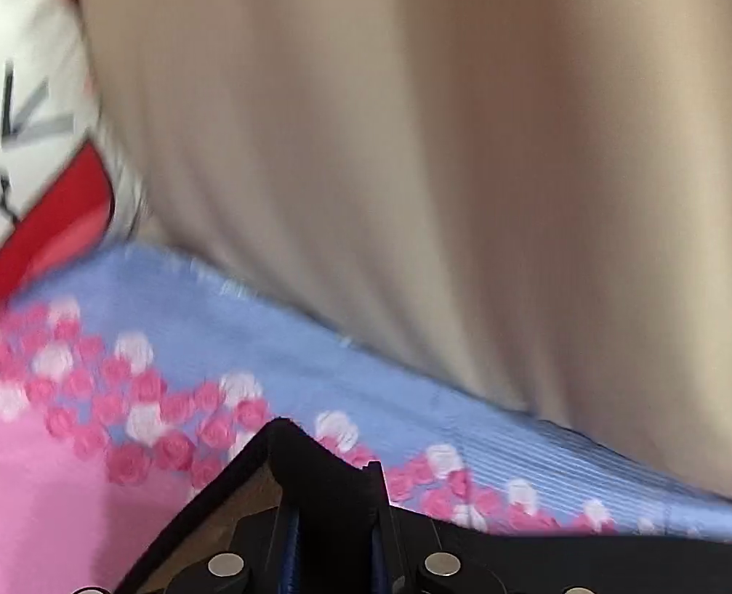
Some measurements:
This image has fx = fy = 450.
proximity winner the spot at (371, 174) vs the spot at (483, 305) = the spot at (371, 174)
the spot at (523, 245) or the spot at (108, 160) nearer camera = the spot at (523, 245)
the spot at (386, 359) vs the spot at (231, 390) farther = the spot at (386, 359)
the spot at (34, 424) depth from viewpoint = 0.27 m
